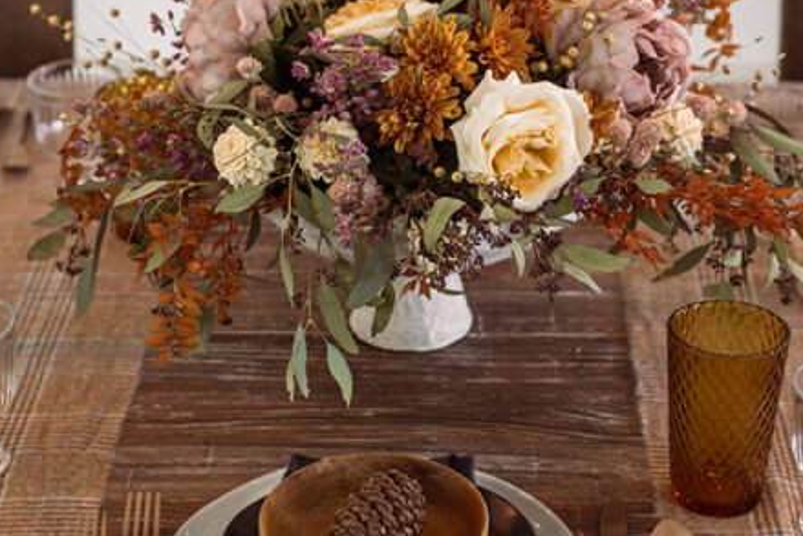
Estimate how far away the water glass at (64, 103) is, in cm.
158.2
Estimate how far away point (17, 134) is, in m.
1.68
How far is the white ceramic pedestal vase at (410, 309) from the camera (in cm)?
122.3
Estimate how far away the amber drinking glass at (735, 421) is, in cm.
98.6
